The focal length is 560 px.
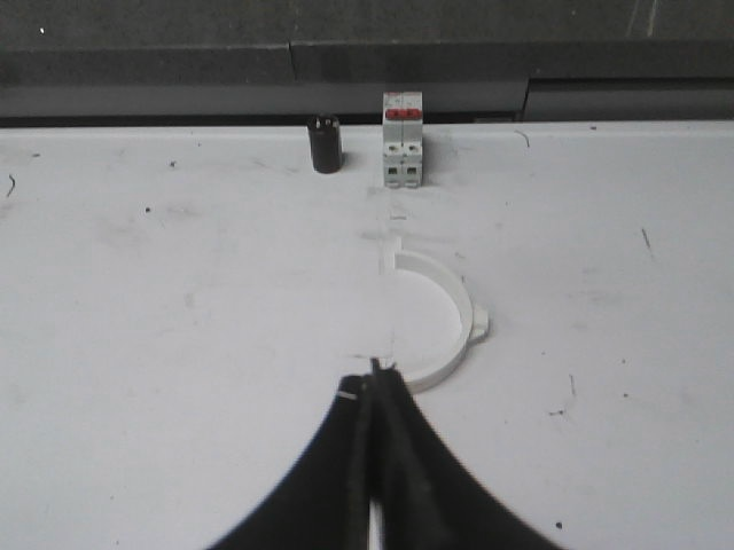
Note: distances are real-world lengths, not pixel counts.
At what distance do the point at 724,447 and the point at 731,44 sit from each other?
1.129 feet

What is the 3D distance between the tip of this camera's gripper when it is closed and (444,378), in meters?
0.30

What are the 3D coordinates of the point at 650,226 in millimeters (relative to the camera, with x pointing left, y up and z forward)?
(-244, 30, 484)

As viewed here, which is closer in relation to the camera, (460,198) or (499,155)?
(460,198)

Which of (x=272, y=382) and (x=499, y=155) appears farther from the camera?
(x=499, y=155)

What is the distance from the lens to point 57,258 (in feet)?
1.61

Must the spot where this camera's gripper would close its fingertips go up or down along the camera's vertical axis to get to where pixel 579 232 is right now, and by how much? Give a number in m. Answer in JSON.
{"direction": "up", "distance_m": 0.057}

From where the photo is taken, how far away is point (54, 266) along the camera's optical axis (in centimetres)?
48.7

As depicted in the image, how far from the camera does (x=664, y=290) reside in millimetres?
443

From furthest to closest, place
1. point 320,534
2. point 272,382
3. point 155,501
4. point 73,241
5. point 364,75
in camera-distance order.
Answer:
point 364,75, point 73,241, point 272,382, point 155,501, point 320,534

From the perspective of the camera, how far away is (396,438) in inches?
3.39

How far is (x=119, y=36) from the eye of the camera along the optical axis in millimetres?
538

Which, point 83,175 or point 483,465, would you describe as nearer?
point 483,465

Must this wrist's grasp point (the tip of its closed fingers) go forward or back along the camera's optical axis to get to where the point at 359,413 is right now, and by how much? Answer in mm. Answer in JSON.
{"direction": "back", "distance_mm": 22}

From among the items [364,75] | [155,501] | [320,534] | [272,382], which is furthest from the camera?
[364,75]

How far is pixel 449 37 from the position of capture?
20.20 inches

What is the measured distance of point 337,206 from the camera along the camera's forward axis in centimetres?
51.7

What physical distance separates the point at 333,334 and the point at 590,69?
339 mm

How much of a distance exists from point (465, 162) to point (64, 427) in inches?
15.78

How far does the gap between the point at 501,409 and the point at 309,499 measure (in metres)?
0.34

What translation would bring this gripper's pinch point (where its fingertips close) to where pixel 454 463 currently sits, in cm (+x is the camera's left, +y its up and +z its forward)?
(-1.0, 0.3, -3.6)

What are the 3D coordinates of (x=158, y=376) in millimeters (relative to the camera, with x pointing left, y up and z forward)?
(150, -84, 416)

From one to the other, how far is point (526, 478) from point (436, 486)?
319 mm

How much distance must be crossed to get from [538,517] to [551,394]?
8.3 centimetres

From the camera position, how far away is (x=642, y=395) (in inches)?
15.33

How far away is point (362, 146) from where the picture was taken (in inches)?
22.40

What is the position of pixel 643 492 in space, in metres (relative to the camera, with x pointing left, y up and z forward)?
(-0.172, -0.142, 0.350)
